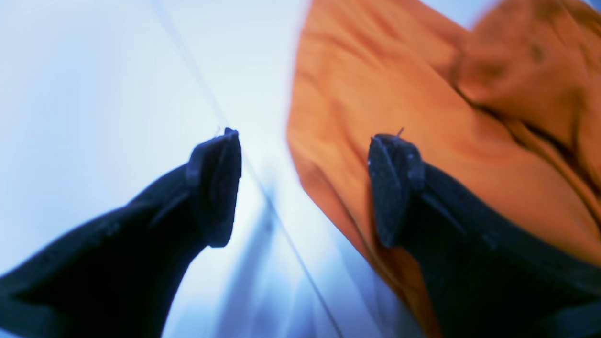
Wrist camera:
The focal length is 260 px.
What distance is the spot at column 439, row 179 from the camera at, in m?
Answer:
0.070 m
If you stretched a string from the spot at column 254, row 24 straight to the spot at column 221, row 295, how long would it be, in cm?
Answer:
20.6 cm
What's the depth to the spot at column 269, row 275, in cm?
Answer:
16.8 cm
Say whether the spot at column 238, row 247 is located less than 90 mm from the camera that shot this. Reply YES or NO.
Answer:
NO
